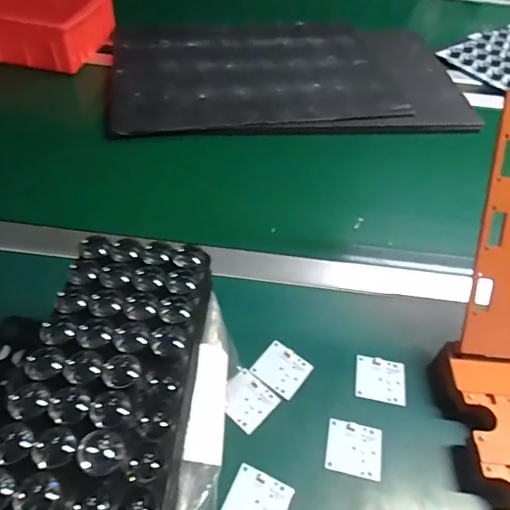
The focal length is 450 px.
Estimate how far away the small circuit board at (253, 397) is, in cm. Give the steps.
Edges: (228, 381), (268, 416)
Physical size: about 5.0 cm
Size in the image = sqrt((268 - 228)^2 + (416 - 381)^2) = 53 px
Distance from the camera = focal length * physical size / size in the image = 450 * 5.0 / 53 = 42.5 cm
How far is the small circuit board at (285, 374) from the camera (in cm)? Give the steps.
Edges: (262, 354), (301, 385)
Physical size: about 5.0 cm
Size in the image = sqrt((301 - 262)^2 + (385 - 354)^2) = 50 px
Distance from the camera = focal length * physical size / size in the image = 450 * 5.0 / 50 = 45.0 cm
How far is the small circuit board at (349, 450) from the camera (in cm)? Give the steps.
Edges: (353, 422), (353, 476)
Physical size: about 4.8 cm
Size in the image = 476 - 422 = 54 px
Distance from the camera = focal length * physical size / size in the image = 450 * 4.8 / 54 = 40.0 cm
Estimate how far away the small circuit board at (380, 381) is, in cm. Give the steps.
Edges: (380, 357), (380, 402)
Physical size: about 4.4 cm
Size in the image = 402 - 357 = 45 px
Distance from the camera = focal length * physical size / size in the image = 450 * 4.4 / 45 = 44.0 cm
